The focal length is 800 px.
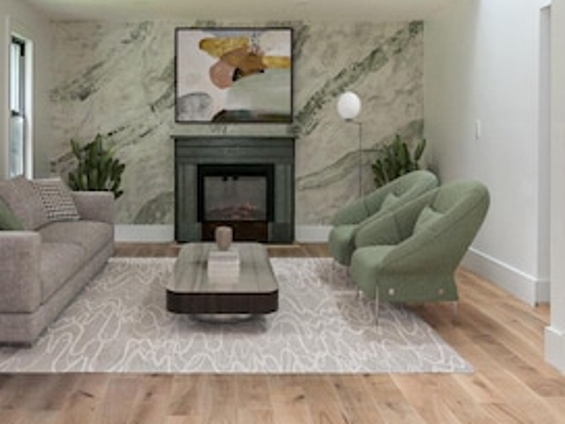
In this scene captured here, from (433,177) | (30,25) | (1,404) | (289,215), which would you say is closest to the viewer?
(1,404)

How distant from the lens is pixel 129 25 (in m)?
8.61

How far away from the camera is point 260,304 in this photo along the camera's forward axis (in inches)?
188

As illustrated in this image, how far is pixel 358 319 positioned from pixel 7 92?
364 cm

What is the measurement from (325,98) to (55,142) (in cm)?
302

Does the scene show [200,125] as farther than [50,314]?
Yes

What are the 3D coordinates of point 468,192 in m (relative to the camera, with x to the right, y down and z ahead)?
(1.14, -0.13, 5.07)

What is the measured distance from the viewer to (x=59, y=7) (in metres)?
7.58

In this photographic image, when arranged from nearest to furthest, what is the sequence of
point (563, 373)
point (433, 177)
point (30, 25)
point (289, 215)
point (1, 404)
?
point (1, 404), point (563, 373), point (433, 177), point (30, 25), point (289, 215)

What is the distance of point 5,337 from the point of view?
432cm

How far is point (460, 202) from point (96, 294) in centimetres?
270

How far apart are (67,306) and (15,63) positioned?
3.08 m

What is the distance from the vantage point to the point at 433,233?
496 centimetres

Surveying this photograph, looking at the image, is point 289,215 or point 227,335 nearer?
point 227,335

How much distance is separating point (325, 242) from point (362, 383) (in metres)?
4.90

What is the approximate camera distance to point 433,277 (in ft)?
16.9

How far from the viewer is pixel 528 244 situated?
6.02m

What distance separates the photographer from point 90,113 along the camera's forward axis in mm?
8662

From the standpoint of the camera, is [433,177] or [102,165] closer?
[433,177]

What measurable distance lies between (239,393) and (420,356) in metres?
1.17

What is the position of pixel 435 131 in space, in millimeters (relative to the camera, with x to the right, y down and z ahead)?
(1580, -846, 8440)

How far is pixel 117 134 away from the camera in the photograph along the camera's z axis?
343 inches

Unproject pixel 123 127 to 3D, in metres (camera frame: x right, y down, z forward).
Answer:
(-1.76, -0.93, 8.70)
